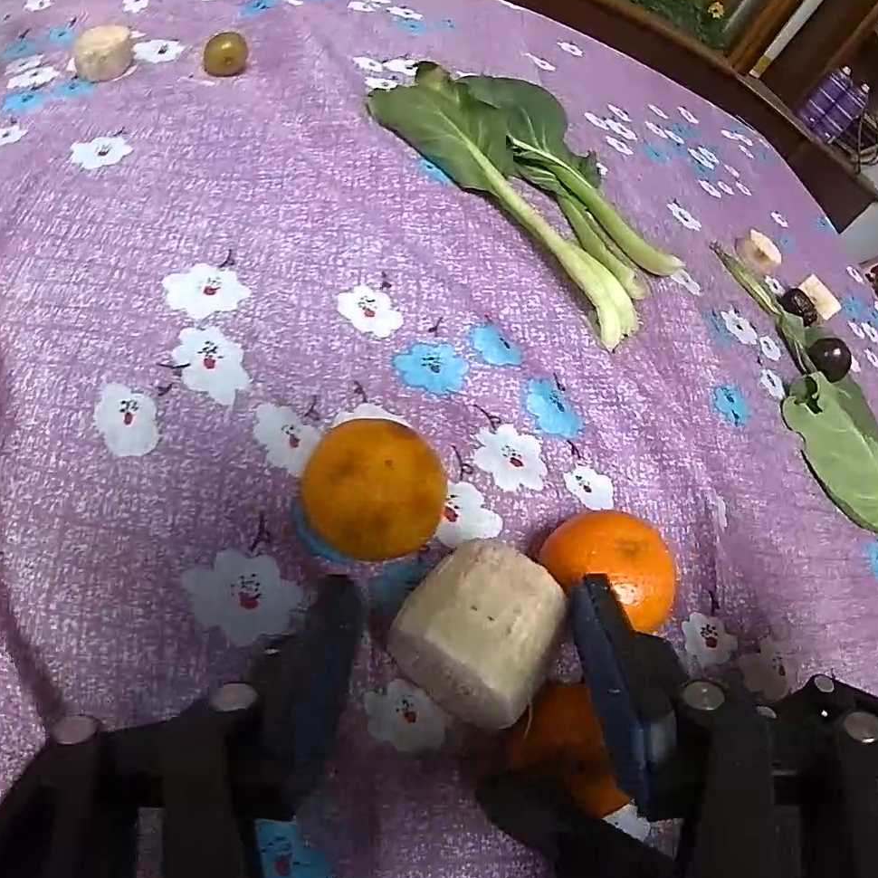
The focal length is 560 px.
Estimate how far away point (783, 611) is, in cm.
18.2
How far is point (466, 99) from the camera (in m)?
0.23
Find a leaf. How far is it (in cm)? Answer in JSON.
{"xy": [849, 460], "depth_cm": 24.2}
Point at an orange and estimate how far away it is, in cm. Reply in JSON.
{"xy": [617, 546], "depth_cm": 13.0}
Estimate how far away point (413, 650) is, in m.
0.11
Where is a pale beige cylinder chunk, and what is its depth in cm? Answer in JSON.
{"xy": [472, 635], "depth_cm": 10.5}
